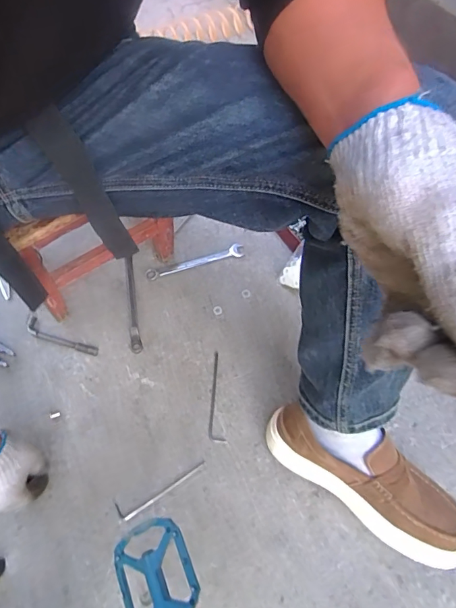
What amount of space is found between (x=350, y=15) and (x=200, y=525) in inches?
24.91

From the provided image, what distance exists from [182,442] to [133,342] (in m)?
0.179

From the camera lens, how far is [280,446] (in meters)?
0.649

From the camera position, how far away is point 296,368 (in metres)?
0.747

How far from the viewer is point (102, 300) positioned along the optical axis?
30.07 inches

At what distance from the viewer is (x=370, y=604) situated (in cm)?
62.4

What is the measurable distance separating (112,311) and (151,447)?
0.774ft

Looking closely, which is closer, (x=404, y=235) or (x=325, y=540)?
(x=404, y=235)

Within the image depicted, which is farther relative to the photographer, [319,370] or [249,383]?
[249,383]

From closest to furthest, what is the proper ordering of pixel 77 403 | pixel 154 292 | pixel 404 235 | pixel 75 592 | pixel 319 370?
pixel 404 235, pixel 319 370, pixel 75 592, pixel 77 403, pixel 154 292

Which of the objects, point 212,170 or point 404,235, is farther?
point 212,170

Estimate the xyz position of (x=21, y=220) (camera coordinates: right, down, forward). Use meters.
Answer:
(-0.217, -0.088, 0.435)

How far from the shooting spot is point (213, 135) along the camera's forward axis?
36.5cm

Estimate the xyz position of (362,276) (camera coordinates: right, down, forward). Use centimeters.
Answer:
(12.3, -2.7, 41.1)

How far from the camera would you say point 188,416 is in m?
0.705

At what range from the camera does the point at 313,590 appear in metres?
0.628

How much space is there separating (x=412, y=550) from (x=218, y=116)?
568mm

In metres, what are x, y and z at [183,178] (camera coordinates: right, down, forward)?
(-0.039, -0.110, 0.368)

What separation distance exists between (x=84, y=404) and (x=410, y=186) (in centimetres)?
62.5

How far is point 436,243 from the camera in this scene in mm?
193

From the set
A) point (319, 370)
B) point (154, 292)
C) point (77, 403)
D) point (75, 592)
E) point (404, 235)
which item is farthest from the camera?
point (154, 292)

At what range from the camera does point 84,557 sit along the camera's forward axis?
62.5cm

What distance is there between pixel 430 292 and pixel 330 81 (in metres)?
0.151
